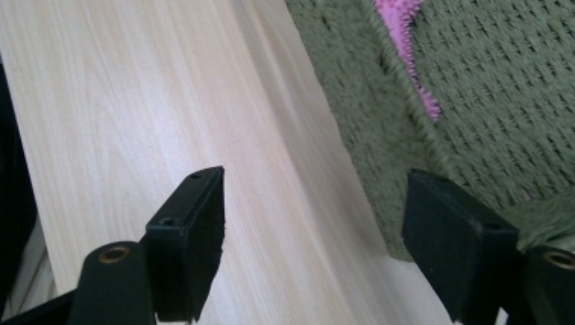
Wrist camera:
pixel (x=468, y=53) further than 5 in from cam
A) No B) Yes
B)
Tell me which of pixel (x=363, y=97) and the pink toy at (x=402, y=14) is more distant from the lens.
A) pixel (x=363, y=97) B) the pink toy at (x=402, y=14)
B)
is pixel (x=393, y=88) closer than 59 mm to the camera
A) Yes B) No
B)
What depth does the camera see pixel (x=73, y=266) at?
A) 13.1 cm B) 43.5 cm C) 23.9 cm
C)
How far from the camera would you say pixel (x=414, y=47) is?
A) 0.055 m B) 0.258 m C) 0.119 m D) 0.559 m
B)
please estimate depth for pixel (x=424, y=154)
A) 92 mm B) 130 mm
B)
